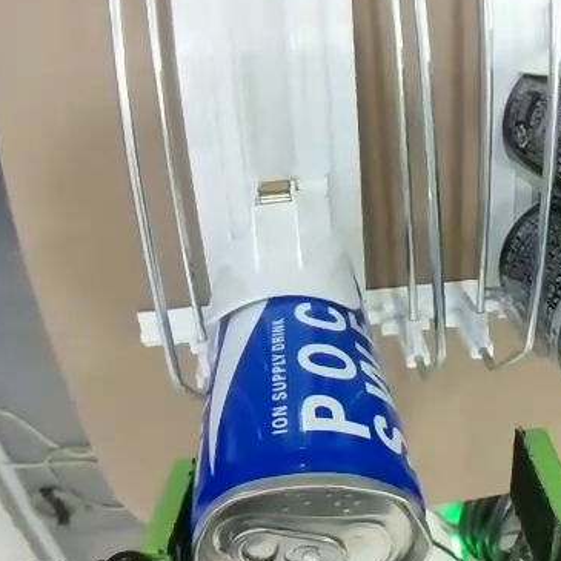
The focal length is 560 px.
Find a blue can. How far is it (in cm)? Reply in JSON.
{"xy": [311, 527], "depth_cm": 10.3}
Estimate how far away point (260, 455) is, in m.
0.105
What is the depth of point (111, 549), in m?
1.567
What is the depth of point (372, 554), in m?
0.109
